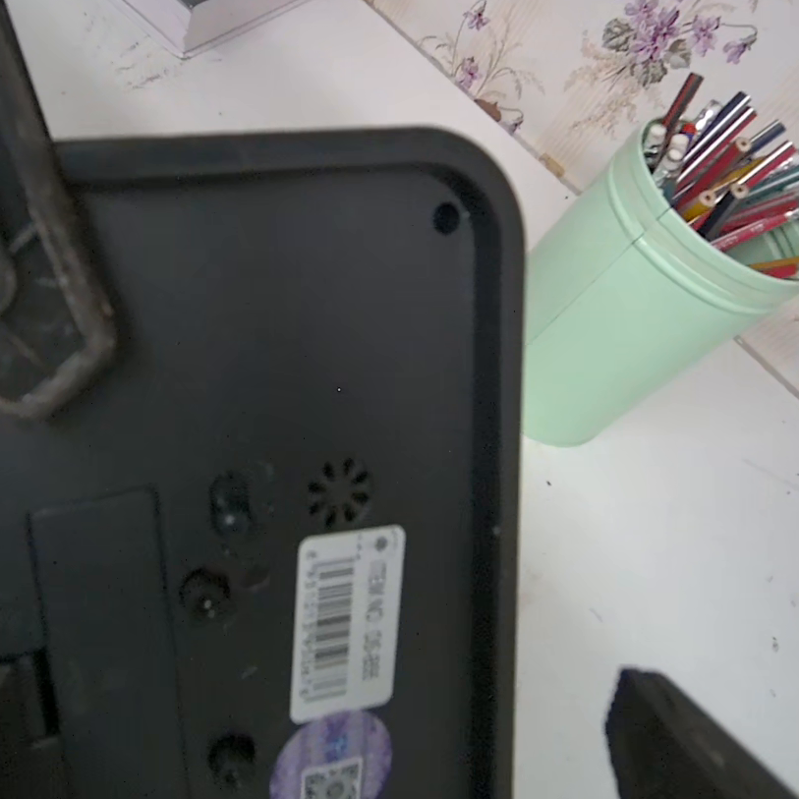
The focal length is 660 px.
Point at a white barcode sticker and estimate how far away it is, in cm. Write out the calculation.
Location: (349, 568)
Edge pixels: (341, 711), (352, 531)
Apparent size = sqrt((352 - 341)^2 + (711 - 531)^2) = 180 px
Actual size: about 2.9 cm
Depth = focal length * actual size / apparent size = 660 * 2.9 / 180 = 10.6 cm
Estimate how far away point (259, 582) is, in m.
0.099
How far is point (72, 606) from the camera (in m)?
0.090
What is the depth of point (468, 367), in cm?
10.6
